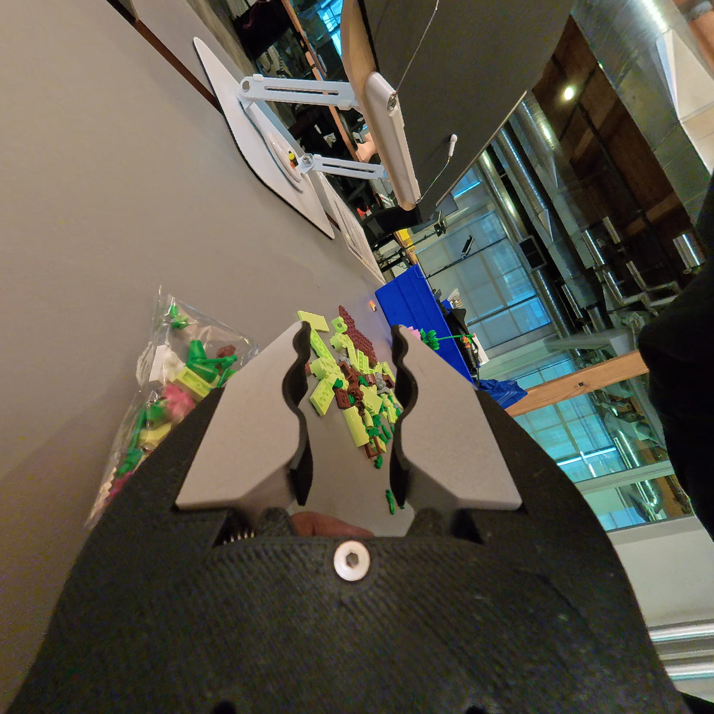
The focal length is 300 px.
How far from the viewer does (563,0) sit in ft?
1.191

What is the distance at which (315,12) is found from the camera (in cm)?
382.1

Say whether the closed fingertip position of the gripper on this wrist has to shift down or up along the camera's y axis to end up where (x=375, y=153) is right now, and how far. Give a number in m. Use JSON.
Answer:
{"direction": "up", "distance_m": 1.974}

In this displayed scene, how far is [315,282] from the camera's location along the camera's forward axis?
1.071ft

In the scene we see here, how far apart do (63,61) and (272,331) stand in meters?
0.158

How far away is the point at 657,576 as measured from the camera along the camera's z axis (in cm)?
233.3

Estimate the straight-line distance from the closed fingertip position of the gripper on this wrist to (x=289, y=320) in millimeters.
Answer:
99

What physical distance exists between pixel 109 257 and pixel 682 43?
3423 millimetres

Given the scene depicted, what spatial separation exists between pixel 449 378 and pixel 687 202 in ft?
10.862

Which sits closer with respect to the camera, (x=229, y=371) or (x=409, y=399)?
(x=409, y=399)

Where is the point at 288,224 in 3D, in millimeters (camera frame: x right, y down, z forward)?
(-75, -144, 326)

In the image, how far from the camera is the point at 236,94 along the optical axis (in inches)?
13.41

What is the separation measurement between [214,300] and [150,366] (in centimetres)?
6.7

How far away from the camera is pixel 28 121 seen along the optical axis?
11.3cm

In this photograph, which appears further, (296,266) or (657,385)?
(296,266)

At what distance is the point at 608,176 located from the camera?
371.7cm

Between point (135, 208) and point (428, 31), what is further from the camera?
point (428, 31)

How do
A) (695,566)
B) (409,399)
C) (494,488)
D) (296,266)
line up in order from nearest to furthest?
(494,488)
(409,399)
(296,266)
(695,566)

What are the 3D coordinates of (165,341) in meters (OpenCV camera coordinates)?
(-0.077, -0.006, 0.120)

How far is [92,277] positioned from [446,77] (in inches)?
15.04

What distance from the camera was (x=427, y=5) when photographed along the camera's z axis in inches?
9.19

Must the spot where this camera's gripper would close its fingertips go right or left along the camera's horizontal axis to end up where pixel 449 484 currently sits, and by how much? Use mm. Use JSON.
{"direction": "right", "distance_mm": 21}

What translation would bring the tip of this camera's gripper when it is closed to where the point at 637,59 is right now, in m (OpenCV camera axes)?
(1.909, -2.009, 1.883)

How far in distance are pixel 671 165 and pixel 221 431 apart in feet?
11.120

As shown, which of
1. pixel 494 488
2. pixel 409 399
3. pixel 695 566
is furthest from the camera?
pixel 695 566

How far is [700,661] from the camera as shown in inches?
79.27

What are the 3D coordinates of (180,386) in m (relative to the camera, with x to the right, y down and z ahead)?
(-0.065, 0.011, 0.110)
